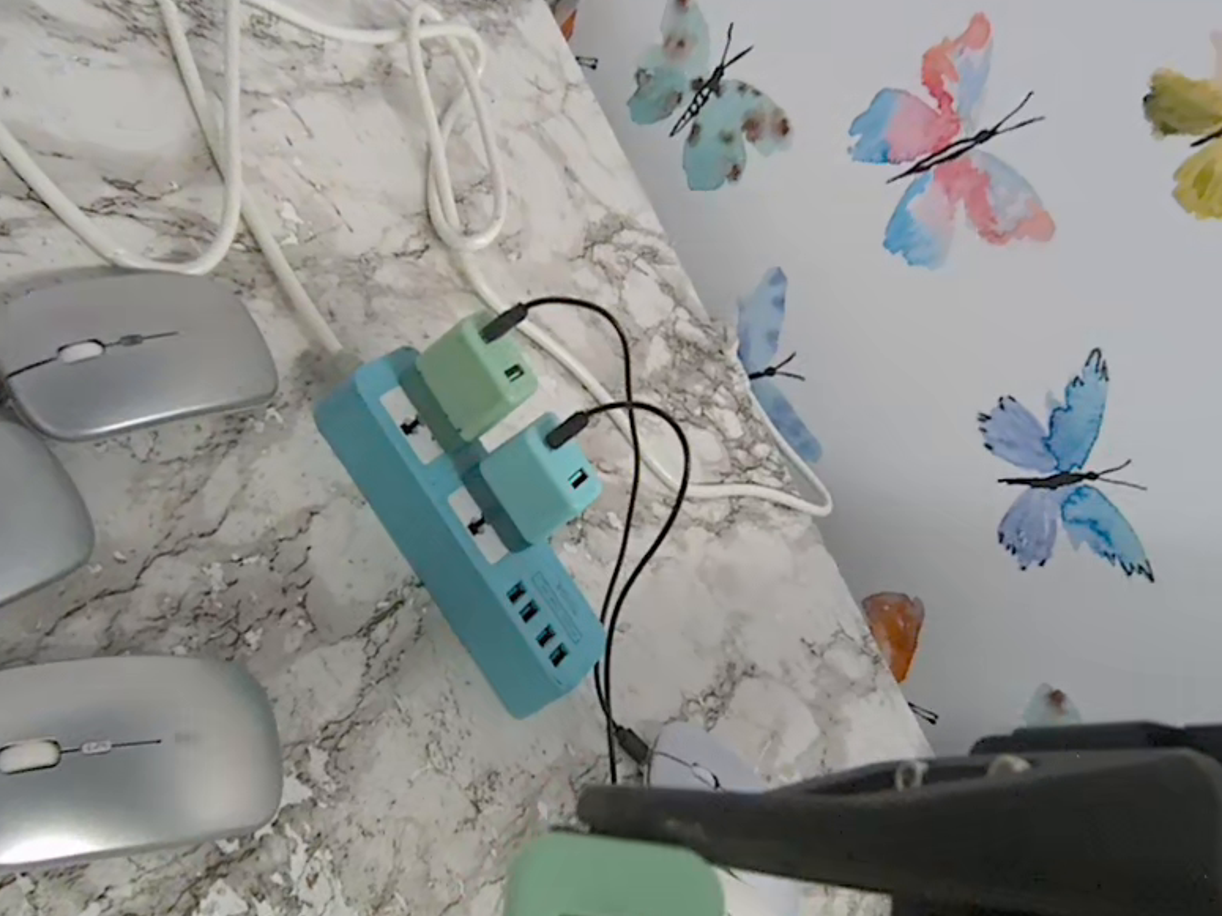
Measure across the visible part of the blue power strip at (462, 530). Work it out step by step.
Actual size ≈ 15.8 cm
Edges: (356, 374), (571, 691)
Size in the image = √((571 − 356)² + (691 − 374)²) = 383 px
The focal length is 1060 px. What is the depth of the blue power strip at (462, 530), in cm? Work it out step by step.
Distance from the camera = focal length × actual size ÷ size in the image = 1060 × 15.8 ÷ 383 = 43.7 cm
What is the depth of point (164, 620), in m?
0.376
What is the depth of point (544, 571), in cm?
47.9
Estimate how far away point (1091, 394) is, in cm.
69.8
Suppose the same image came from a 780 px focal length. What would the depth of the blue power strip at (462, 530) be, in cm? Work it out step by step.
Distance from the camera = focal length × actual size ÷ size in the image = 780 × 15.8 ÷ 383 = 32.2 cm
